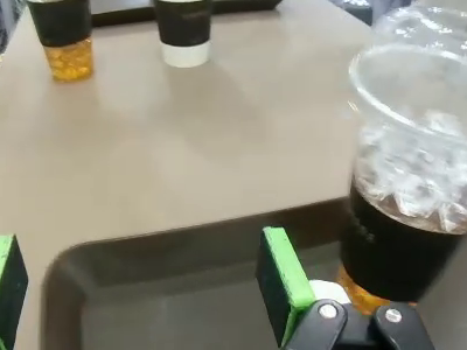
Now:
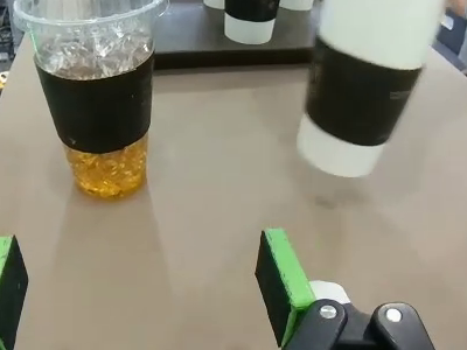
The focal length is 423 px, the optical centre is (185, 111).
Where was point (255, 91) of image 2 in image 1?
hidden
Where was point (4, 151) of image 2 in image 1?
[10, 70]
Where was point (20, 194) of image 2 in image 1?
[20, 85]
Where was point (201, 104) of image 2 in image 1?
[135, 38]
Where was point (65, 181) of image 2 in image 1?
[47, 77]
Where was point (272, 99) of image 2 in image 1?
hidden
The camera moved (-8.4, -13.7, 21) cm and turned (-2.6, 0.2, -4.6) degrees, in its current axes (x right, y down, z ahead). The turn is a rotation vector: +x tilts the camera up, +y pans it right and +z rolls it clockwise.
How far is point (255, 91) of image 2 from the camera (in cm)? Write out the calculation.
Same point in image 1: hidden, so can't triangulate
Depth ≈ 44.0 cm
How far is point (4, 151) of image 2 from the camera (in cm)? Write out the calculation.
Same point in image 1: (10, 70)
Lens distortion: too large to triangulate
Depth ≈ 34.4 cm
